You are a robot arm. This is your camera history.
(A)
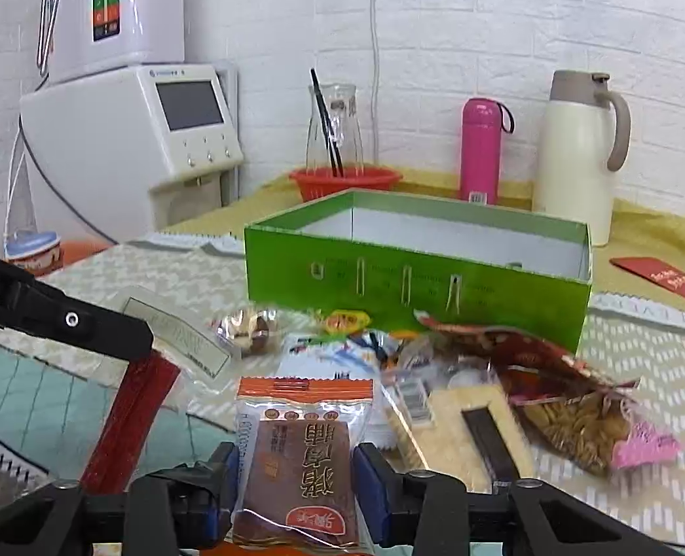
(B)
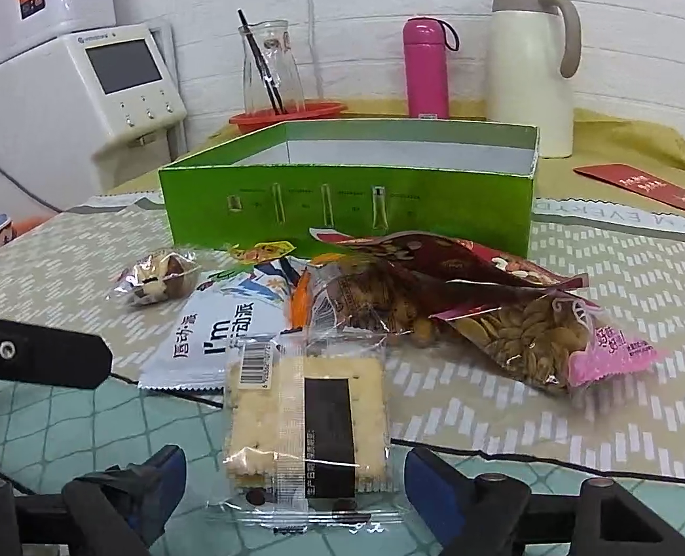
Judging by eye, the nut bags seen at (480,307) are 21.0 cm from the camera.
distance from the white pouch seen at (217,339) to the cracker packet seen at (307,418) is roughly 8.8 cm
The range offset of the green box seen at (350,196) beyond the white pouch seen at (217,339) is 8.4 cm.
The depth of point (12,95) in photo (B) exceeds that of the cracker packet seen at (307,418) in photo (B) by 57.4 cm.
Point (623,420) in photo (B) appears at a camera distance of 17.9 cm.
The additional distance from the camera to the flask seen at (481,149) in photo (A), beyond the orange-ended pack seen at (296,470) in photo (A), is 58.9 cm.
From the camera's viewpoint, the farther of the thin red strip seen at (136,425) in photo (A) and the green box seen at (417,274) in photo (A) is the green box.
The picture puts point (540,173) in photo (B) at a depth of 55.0 cm.
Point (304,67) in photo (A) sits 87.5 cm from the camera.
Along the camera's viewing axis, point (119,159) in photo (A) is 80.2 cm out.
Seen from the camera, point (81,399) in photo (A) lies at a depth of 27.8 cm.
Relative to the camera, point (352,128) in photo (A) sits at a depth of 75.3 cm.
